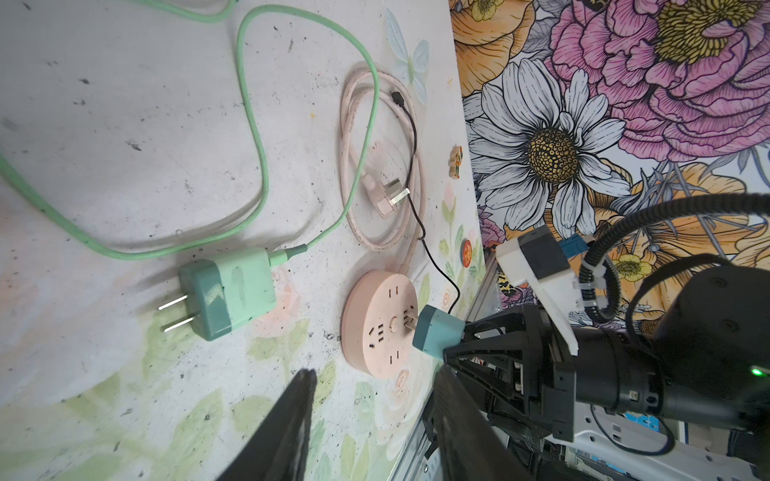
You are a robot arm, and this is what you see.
Q1. If the image were rotated 90 degrees counterclockwise, would the green adapter at <228, 289> be below or above the socket at <381, 308>?
A1. below

Q2. If a box is put right beside the socket at <381, 308> on its right-hand side in the picture, is it horizontally closer to the green adapter at <228, 289> than the socket at <381, 308> is?
A2. no

Q3. With depth measured from the camera, does `depth(the socket at <381, 308>) < depth(the green adapter at <228, 289>)` hold?
A3. no

